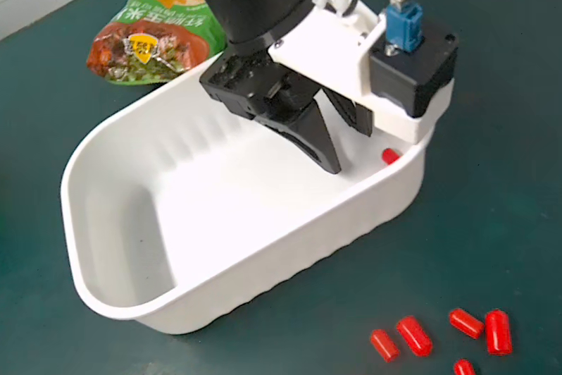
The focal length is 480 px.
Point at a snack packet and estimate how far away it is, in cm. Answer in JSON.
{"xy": [163, 36], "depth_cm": 43.3}
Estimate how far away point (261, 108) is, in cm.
28.5
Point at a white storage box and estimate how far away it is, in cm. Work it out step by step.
Pixel: (201, 209)
Edges: (179, 78), (291, 275)
Size in the image = √((291 - 179)² + (275 - 78)²) = 227 px
True size ≈ 17.1 cm
Depth = focal length × true size / size in the image = 480 × 17.1 / 227 = 36.2 cm
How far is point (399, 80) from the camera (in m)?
0.225
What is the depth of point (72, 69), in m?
0.540
